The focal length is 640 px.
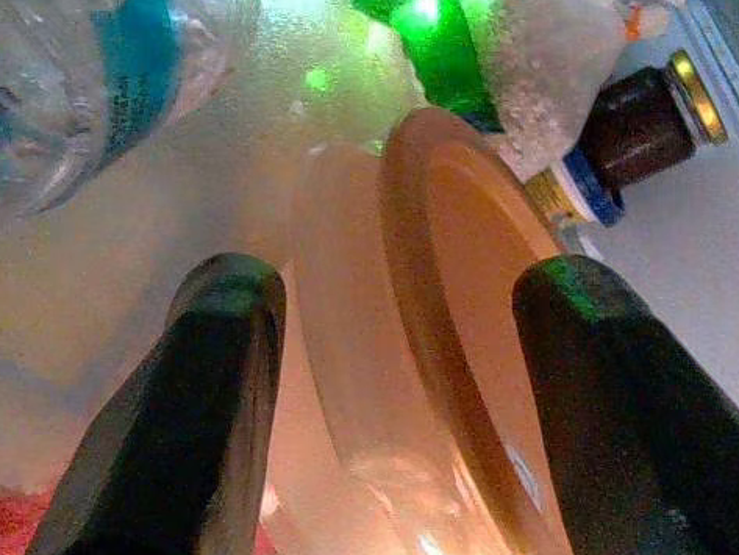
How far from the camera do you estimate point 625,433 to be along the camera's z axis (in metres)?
0.067

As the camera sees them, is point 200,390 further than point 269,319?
No

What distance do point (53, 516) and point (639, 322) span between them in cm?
6.7

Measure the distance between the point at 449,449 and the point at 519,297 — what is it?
1.07 inches

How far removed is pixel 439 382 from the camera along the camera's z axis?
10.2 cm

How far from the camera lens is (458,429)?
100 millimetres

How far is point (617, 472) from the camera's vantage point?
0.069 metres

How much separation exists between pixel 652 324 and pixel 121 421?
6.1 centimetres

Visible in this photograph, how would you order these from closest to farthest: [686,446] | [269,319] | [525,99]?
1. [686,446]
2. [269,319]
3. [525,99]

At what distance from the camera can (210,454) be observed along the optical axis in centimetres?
6.1

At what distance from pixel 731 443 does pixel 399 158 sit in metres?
0.084

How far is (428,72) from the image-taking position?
0.326 meters

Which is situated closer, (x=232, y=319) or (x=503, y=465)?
(x=232, y=319)

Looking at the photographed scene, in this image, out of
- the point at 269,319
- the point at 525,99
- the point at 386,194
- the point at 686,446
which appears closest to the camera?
the point at 686,446

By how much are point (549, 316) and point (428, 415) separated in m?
0.025

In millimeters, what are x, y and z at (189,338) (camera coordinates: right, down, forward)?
(-21, 7, 73)

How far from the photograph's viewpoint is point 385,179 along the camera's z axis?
0.406ft

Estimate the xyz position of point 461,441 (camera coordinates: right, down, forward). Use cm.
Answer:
(1.4, 2.6, 10.0)

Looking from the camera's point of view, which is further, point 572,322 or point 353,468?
point 353,468

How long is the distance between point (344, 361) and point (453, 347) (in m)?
0.019

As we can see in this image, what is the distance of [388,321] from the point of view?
105mm

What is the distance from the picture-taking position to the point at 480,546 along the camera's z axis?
0.316 feet

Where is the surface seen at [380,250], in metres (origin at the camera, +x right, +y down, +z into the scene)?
(0.002, -0.005, 0.111)
